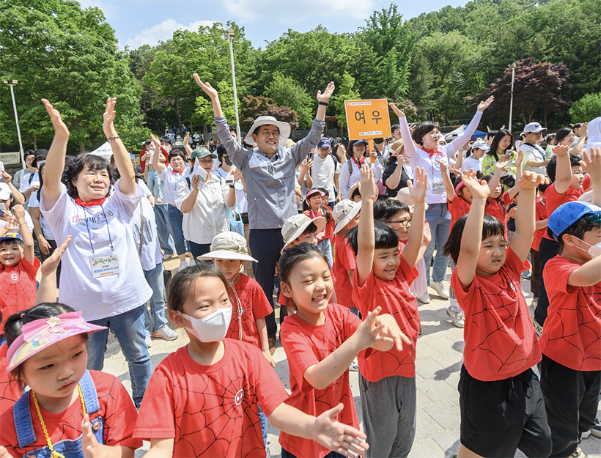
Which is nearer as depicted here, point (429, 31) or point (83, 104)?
point (83, 104)

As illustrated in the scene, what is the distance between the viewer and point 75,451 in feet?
4.84

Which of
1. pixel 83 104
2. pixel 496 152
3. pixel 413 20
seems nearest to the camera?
pixel 496 152

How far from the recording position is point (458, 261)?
209 cm

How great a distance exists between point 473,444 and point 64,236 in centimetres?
272

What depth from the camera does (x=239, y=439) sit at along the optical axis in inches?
62.6

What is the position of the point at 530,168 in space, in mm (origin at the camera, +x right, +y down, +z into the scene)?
(3369, -881, 5547)

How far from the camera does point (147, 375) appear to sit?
8.99 ft

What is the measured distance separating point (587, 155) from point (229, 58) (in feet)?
120

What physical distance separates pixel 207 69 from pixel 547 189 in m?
33.8

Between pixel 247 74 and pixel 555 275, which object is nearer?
pixel 555 275

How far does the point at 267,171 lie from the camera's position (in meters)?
3.62

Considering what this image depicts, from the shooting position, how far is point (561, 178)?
3363 millimetres

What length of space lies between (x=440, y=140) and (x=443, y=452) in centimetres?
390

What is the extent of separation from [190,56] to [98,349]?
3706 centimetres

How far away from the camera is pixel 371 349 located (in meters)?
1.95

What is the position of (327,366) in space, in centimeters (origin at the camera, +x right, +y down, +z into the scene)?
(11, 53, 147)

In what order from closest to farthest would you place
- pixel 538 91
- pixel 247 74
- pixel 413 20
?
pixel 538 91 < pixel 247 74 < pixel 413 20

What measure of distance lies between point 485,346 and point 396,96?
127ft

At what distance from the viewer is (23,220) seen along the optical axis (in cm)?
303

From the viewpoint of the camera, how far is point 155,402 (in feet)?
4.70

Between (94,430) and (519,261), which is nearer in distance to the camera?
(94,430)

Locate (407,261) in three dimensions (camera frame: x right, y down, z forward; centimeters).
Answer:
(65, 20, 230)
